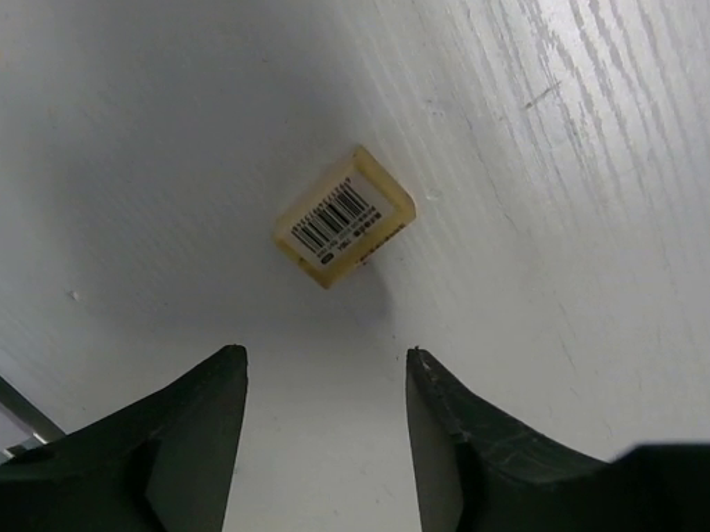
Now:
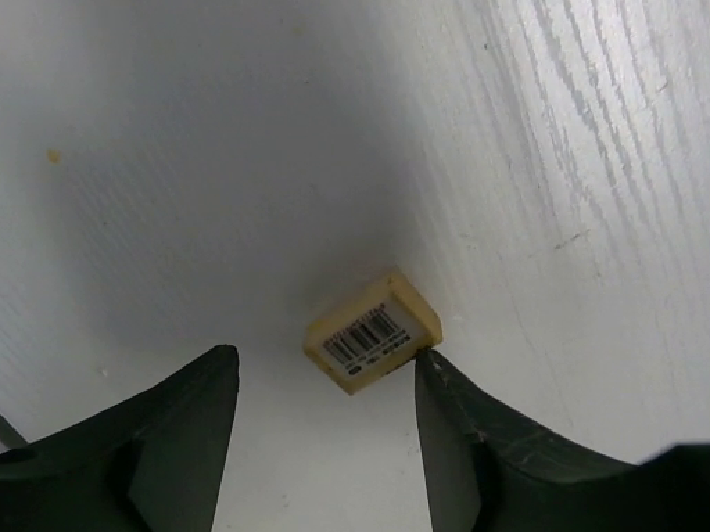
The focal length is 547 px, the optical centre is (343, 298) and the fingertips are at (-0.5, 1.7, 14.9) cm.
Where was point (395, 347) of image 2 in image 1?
[367, 227]
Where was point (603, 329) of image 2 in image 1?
[586, 196]
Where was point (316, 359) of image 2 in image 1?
[287, 250]
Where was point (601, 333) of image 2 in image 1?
[583, 201]
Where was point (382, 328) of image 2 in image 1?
[351, 206]
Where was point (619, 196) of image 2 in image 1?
[588, 38]
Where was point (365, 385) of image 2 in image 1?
[340, 276]
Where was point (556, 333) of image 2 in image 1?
[537, 205]
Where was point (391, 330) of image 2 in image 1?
[360, 208]
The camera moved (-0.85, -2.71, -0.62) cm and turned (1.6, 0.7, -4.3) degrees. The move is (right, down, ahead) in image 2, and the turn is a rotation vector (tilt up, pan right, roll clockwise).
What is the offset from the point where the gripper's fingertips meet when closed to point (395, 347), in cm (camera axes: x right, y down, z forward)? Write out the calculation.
Same point in image 1: (367, 227)
Lens distortion: small
Without the rotation = (367, 227) rotated by (-1.6, -0.7, 4.3) degrees = (365, 244)
Parallax in y = 244 - 347 = -103 px
Pixels from centre = 244 - 298 = -54 px
Depth = (focal length * move down - pixels from centre * move ahead) / parallax = (547 * (-2.71) - (-54) * (-0.62)) / (-103) = (-1482.37 - 33.48) / (-103) = -1515.85 / (-103) = 14.7 cm
Right of the camera = (x - centre x) * depth / focal length = (395 - 343) * 14.7 / 547 = 1.4 cm
Down from the camera = (y - centre y) * depth / focal length = (347 - 298) * 14.7 / 547 = 1.3 cm
From the fingertips = (right, down, depth) - fingertips = (1.4, 1.3, 14.7) - (-0.5, 1.7, 14.9) = (1.9, -0.4, -0.2) cm
Between the fingers? yes
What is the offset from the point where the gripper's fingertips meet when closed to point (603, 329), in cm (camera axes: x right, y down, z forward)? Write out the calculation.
Same point in image 1: (586, 196)
Lens distortion: small
Without the rotation = (586, 196) rotated by (-1.6, -0.7, 4.3) degrees = (583, 230)
Parallax in y = 230 - 329 = -99 px
Pixels from centre = 230 - 298 = -68 px
Depth = (focal length * move down - pixels from centre * move ahead) / parallax = (547 * (-2.71) - (-68) * (-0.62)) / (-99) = (-1482.37 - 42.16) / (-99) = -1524.53 / (-99) = 15.4 cm
Right of the camera = (x - centre x) * depth / focal length = (603 - 343) * 15.4 / 547 = 7.3 cm
Down from the camera = (y - centre y) * depth / focal length = (329 - 298) * 15.4 / 547 = 0.9 cm
From the fingertips = (right, down, depth) - fingertips = (7.3, 0.9, 15.4) - (-0.5, 1.7, 14.9) = (7.8, -0.8, 0.5) cm
Between the fingers? no
